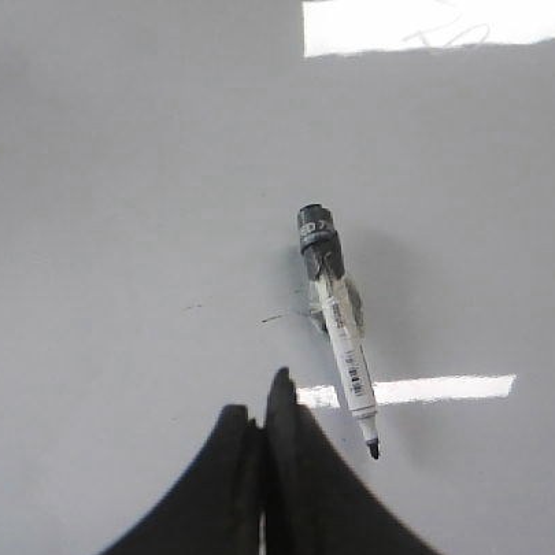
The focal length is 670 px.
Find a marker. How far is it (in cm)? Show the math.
Position in the image: (319, 240)
Edge pixels: (311, 204), (378, 456)
Size in pixels = √((378 - 311)² + (456 - 204)²) = 261 px
Real size ≈ 13.7 cm
Depth = focal length · real size / size in pixels = 670 · 13.7 / 261 = 35.2 cm
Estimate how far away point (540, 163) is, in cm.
40.1
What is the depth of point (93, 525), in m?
0.35
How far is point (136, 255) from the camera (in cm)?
38.9
